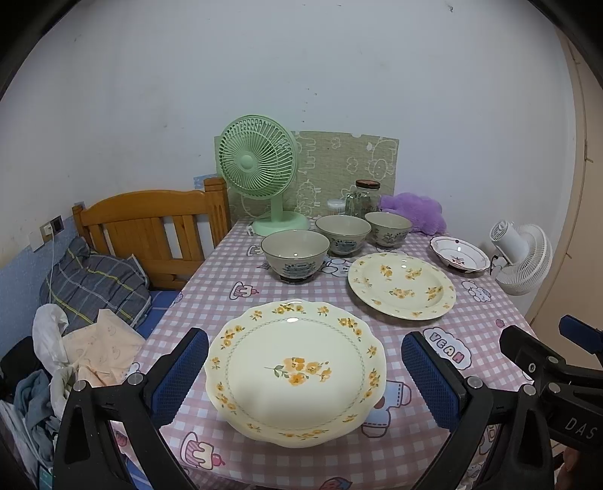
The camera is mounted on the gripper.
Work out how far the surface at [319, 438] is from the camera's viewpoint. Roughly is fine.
17cm
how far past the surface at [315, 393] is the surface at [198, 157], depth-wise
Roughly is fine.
43cm
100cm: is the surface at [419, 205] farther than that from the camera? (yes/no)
no
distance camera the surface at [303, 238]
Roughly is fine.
47cm
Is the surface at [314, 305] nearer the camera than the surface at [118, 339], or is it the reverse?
the surface at [314, 305]
